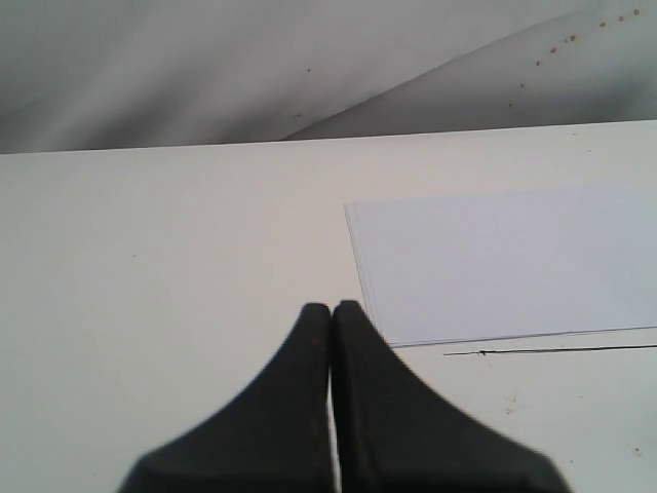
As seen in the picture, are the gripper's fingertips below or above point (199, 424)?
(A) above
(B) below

(A) above

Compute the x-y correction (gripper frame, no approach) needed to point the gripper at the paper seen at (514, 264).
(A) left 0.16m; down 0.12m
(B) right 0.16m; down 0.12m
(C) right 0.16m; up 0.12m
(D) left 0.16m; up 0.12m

(B) right 0.16m; down 0.12m

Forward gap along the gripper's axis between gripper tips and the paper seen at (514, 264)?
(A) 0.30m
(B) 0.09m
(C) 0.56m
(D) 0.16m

(A) 0.30m

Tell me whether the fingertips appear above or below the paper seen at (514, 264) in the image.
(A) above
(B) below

(B) below

